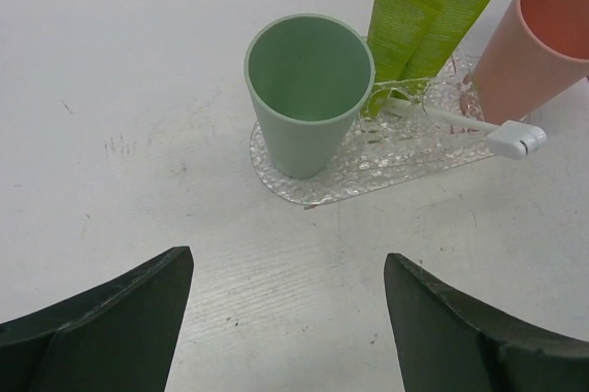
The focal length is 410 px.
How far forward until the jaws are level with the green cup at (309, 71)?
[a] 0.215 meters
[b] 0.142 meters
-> a
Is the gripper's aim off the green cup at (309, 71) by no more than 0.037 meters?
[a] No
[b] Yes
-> a
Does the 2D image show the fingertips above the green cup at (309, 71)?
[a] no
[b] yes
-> a
